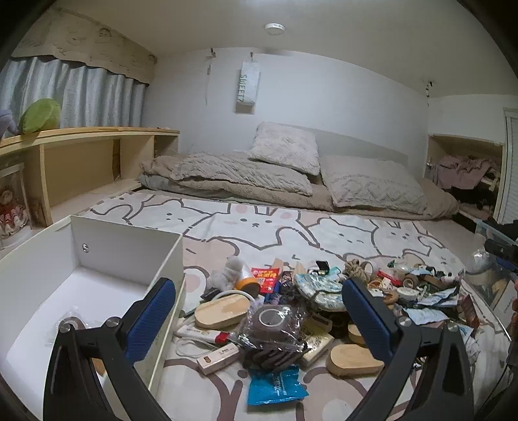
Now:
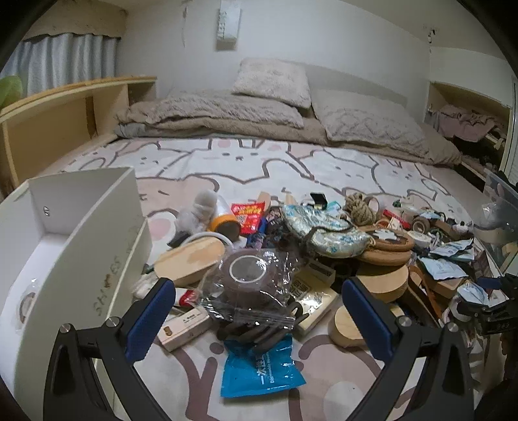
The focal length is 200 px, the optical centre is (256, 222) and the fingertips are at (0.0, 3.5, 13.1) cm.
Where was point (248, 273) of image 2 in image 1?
[273, 320]
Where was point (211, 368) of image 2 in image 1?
[238, 387]
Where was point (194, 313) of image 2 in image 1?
[227, 348]
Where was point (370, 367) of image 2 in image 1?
[358, 389]
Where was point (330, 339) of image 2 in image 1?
[327, 370]
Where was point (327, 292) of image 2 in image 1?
[325, 336]
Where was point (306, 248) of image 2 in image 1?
[311, 305]
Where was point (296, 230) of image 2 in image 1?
[304, 292]
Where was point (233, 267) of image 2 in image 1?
[262, 316]
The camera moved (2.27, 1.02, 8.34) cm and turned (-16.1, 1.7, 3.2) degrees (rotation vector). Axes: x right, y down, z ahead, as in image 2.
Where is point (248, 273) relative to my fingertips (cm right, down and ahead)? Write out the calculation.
Match in image 1: (273, 320)
Lens distortion: too large to triangulate
Depth by eye ≈ 15.2 cm
Right of the camera = (x - centre x) * depth / focal length = (248 - 256) * 15.2 / 200 = -0.6 cm
Down from the camera = (y - centre y) * depth / focal length = (273 - 222) * 15.2 / 200 = 3.9 cm
Offset = (right, down, depth) - fingertips = (-0.6, 3.9, 15.2) - (0.0, 3.5, 13.1) = (-0.6, 0.4, 2.1) cm
Would closing now pinch that exact spot? no
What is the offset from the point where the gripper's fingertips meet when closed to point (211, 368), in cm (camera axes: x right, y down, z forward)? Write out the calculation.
Match in image 1: (238, 387)
Lens distortion: too large to triangulate
Depth by eye ≈ 14.2 cm
Right of the camera ≈ -4.1 cm
Down from the camera ≈ 13.2 cm
Offset = (right, down, depth) - fingertips = (-4.1, 13.2, 14.2) - (0.0, 3.5, 13.1) = (-4.1, 9.7, 1.1) cm
Would closing now pinch that exact spot? no
